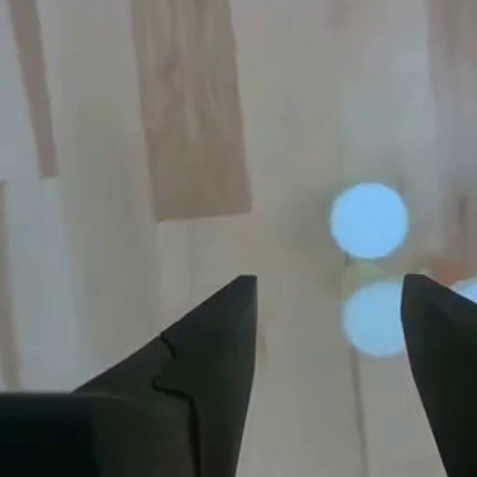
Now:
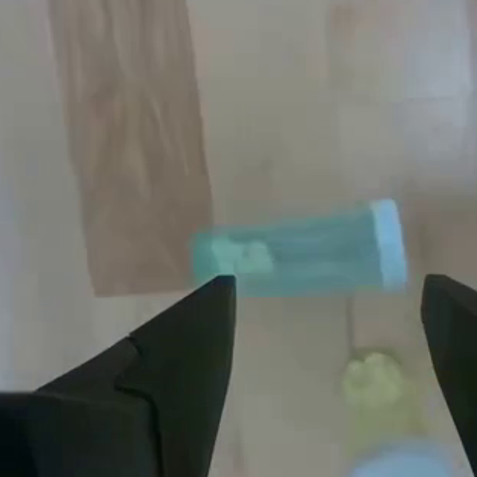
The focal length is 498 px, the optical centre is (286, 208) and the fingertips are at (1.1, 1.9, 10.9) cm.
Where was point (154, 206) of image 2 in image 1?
[204, 151]
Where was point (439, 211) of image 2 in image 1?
[409, 158]
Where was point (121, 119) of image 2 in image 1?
[180, 87]
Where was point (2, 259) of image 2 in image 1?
[86, 193]
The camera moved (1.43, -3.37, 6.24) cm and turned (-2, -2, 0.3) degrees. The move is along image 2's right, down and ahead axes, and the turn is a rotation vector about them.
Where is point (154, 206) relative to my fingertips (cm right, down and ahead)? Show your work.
In image 1: (204, 151)
Lens distortion: small
With the camera's turn undone = (204, 151) rotated by (2, 2, -0.3) degrees = (221, 134)
Shift in y = 134 - 206 = -72 px
Pixels from centre = 134 - 208 = -74 px
Depth = (focal length * move down - pixels from centre * move ahead) / shift = (498 * (-3.37) - (-74) * 6.24) / (-72) = (-1678.26 - (-461.76)) / (-72) = -1216.5 / (-72) = 16.9 cm
Right of the camera = (x - centre x) * depth / focal length = (154 - 286) * 16.9 / 498 = -4.5 cm
Down from the camera = (y - centre y) * depth / focal length = (206 - 208) * 16.9 / 498 = -0.1 cm
From the fingertips = (right, down, depth) - fingertips = (-4.5, -0.1, 16.9) - (1.1, 1.9, 10.9) = (-5.6, -2.0, 6.0) cm
Would closing now pinch that exact spot? no
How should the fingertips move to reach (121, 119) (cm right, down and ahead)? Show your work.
In image 1: (180, 87)
Lens distortion: small
With the camera's turn undone = (180, 87) rotated by (2, 2, -0.3) degrees = (196, 70)
Shift in x = 196 - 121 = 75 px
Pixels from centre = 196 - 286 = -90 px
Depth = (focal length * move right - pixels from centre * move ahead) / shift = (498 * 1.43 - (-90) * 6.24) / 75 = (712.14 - (-561.6)) / 75 = 1273.74 / 75 = 17.0 cm
Right of the camera = (x - centre x) * depth / focal length = (121 - 286) * 17.0 / 498 = -5.6 cm
Down from the camera = (y - centre y) * depth / focal length = (119 - 208) * 17.0 / 498 = -3.0 cm
From the fingertips = (right, down, depth) - fingertips = (-5.6, -3.0, 17.0) - (1.1, 1.9, 10.9) = (-6.7, -4.9, 6.1) cm
Would closing now pinch that exact spot? no
